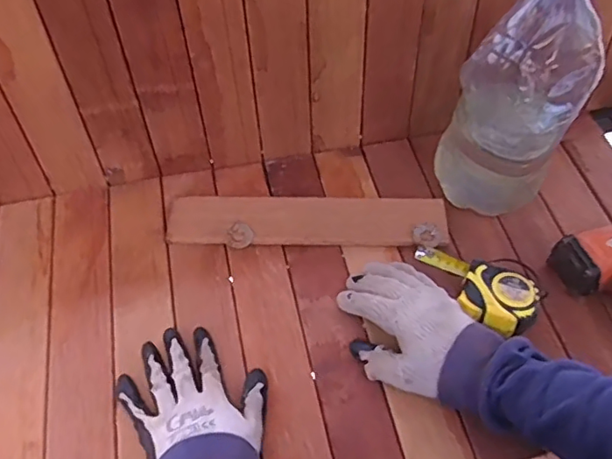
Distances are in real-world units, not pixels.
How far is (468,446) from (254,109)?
1.441 ft

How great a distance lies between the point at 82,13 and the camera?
55.4 centimetres

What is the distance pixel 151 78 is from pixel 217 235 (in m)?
0.191

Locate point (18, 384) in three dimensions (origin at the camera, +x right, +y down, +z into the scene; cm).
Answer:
(-29.4, 15.9, 57.8)

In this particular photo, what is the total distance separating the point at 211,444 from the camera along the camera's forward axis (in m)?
0.501

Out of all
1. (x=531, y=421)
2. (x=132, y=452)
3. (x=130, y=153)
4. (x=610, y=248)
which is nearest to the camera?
(x=531, y=421)

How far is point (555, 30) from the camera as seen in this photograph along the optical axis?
50.1 cm

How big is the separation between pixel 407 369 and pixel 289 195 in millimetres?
272

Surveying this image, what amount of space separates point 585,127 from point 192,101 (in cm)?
52.9

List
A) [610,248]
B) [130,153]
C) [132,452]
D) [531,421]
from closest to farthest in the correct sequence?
[531,421], [132,452], [610,248], [130,153]

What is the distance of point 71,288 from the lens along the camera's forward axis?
0.635 meters

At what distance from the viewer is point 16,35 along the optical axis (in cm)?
56.0

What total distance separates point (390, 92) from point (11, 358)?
1.734 ft

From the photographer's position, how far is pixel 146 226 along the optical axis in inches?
26.64

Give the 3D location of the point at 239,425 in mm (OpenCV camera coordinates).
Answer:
(-61, 179, 515)

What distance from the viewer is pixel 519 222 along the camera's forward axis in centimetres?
68.5

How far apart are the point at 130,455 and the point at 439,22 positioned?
1.869 feet

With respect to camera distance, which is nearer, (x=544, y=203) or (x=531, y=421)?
(x=531, y=421)

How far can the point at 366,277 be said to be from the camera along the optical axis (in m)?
0.614

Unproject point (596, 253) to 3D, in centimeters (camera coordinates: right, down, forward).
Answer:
(31.3, 2.6, 60.4)

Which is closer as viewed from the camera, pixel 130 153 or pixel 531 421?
pixel 531 421

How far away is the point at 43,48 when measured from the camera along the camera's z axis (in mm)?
573
